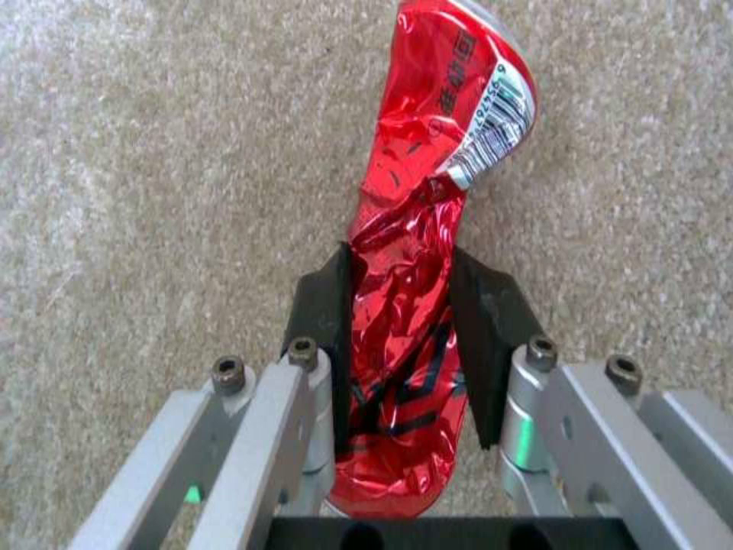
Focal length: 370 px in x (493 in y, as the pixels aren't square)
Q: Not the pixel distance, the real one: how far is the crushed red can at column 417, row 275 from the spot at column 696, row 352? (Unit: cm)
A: About 9.8 cm
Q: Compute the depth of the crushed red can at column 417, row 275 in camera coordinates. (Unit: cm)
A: About 12.4 cm
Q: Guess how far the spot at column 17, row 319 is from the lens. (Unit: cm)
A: About 19.2 cm
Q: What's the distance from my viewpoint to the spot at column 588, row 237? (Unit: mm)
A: About 139 mm
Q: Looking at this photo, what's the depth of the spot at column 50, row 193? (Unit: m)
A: About 0.197 m
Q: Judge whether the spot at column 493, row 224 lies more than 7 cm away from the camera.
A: Yes
